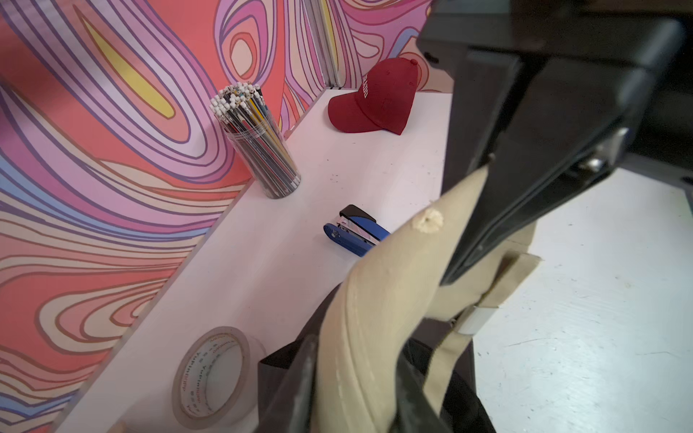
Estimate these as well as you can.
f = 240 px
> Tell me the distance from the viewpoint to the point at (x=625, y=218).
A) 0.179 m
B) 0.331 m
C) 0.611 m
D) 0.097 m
B
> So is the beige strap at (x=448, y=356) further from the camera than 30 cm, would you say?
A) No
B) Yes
A
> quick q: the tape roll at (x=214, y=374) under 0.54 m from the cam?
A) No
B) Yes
B
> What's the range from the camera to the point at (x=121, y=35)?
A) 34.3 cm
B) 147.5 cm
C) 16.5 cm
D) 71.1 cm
A
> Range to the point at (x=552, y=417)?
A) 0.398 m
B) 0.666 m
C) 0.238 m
C
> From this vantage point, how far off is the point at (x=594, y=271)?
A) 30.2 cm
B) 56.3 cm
A
